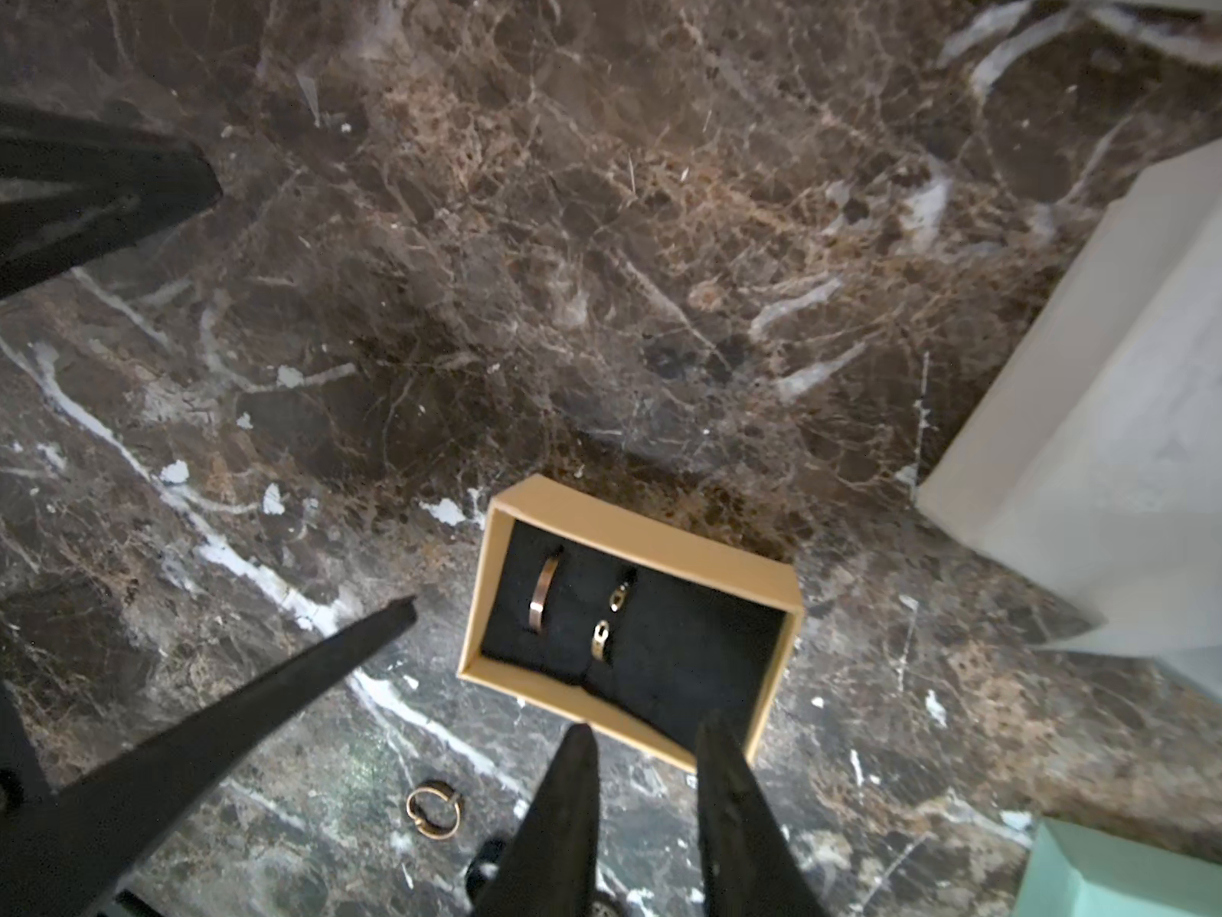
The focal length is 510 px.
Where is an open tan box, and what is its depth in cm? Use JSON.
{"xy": [653, 539], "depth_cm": 13.0}
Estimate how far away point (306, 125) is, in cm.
14.6
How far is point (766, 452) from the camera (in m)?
0.136
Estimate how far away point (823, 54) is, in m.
0.119
